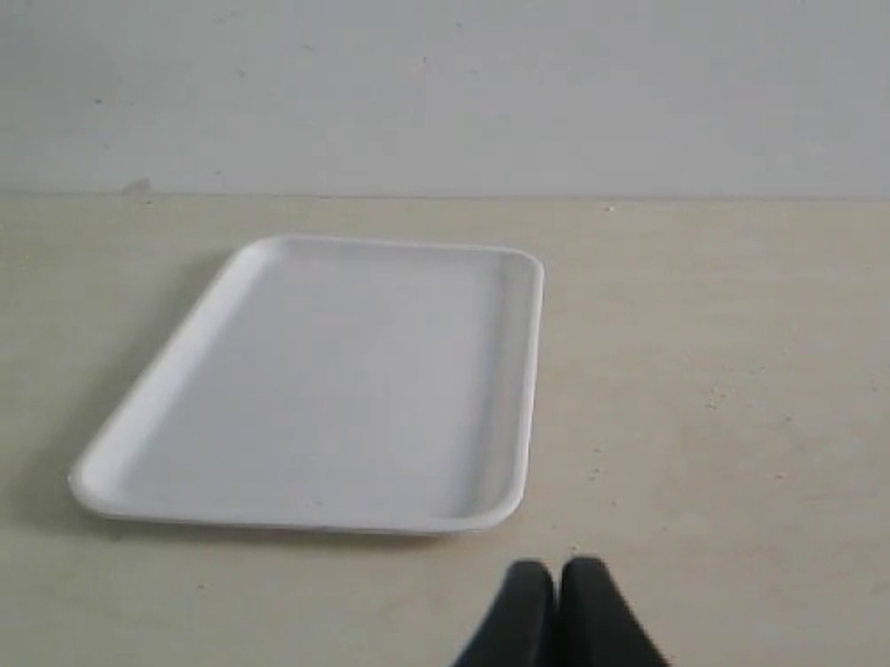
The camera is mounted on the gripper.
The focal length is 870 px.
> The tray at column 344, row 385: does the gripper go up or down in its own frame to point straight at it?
Down
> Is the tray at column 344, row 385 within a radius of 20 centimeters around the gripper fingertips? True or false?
False
